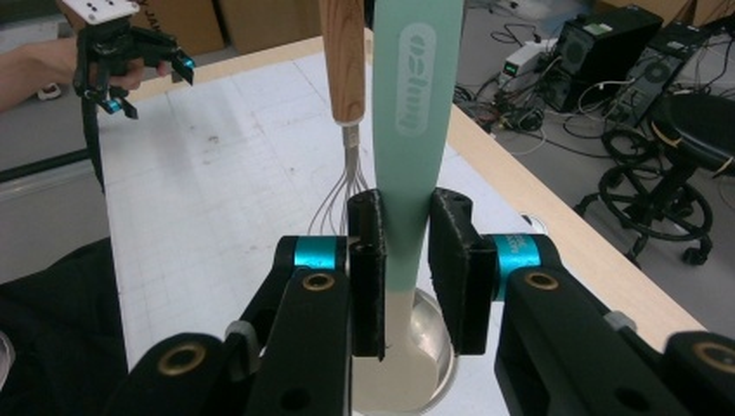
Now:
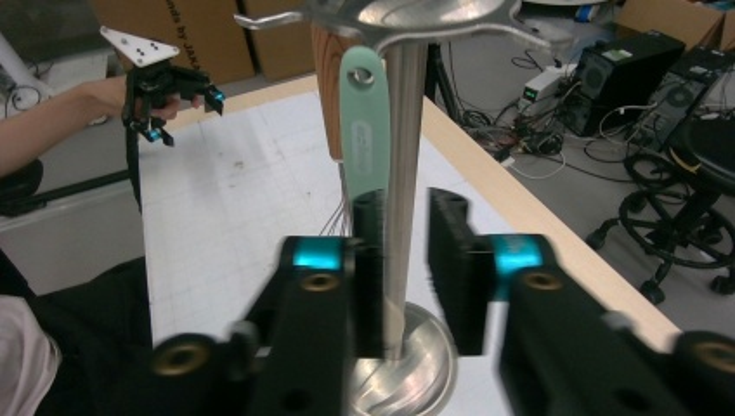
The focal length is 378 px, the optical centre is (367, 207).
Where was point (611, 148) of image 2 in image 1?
[589, 123]
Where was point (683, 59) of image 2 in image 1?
[661, 34]
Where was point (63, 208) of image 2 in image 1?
[16, 191]
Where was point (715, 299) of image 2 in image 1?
[685, 269]
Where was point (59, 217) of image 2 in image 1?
[12, 200]
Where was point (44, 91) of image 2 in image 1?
out of view
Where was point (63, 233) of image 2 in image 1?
[17, 217]
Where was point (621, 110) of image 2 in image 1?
[600, 85]
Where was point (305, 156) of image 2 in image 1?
[286, 130]
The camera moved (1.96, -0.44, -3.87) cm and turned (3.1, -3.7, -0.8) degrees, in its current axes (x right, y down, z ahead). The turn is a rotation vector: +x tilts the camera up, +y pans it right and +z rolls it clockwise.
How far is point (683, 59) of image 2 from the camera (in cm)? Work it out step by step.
Same point in image 1: (661, 34)
Lens distortion: small
Corrected for the turn = (661, 34) rotated by (-3.1, 3.7, 0.8) degrees = (697, 54)
Disparity in x = 697 - 683 = 14 px
Pixels from centre = 697 - 367 = 330 px
Depth = (focal length * move right - pixels from centre * move ahead) / disparity = (378 * 1.96 - 330 * (-3.87)) / 14 = (740.88 - (-1277.1)) / 14 = 2017.98 / 14 = 144.1 cm
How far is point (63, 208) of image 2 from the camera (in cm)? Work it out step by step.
Same point in image 1: (16, 191)
Lens distortion: small
Corrected for the turn = (16, 191) rotated by (-3.1, 3.7, 0.8) degrees = (59, 207)
Disparity in x = 59 - 63 = -4 px, too small to triangulate
Estimated depth ≈ 149.6 cm
